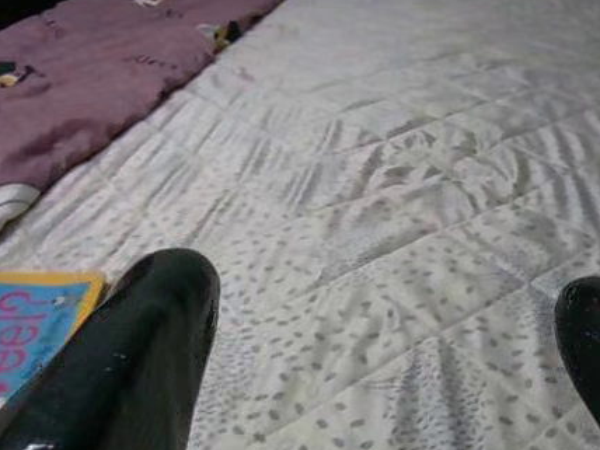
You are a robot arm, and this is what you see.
How much distance separates the camera from the blanket at (63,59)? I need it in centimeters. Number only. 94.4
How much distance separates the camera from the spot at pixel (456,111)? I need it in centimeters. Number only. 74.0
How much distance separates the camera from the spot at pixel (373,97)? I need it in centimeters. Number only. 80.0
How much distance separates the camera from the spot at pixel (60,184)? I need it in centimeters. Number only. 64.2
